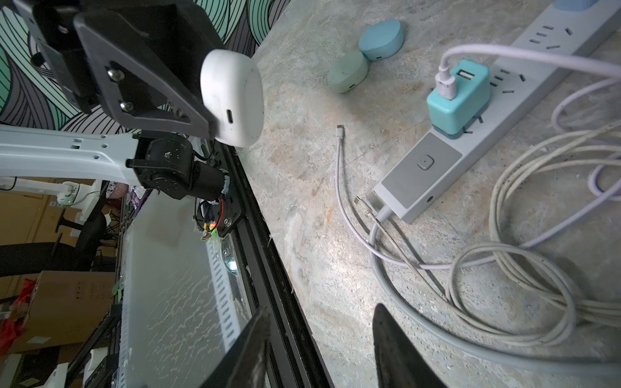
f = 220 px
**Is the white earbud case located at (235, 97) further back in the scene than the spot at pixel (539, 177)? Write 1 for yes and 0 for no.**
0

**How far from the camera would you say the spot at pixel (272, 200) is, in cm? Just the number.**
36.0

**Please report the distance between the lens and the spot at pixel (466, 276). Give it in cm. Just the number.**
19.4

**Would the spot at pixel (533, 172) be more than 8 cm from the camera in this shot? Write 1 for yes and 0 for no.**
1

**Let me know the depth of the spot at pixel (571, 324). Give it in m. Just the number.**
0.151

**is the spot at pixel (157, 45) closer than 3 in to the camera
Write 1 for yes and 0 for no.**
0

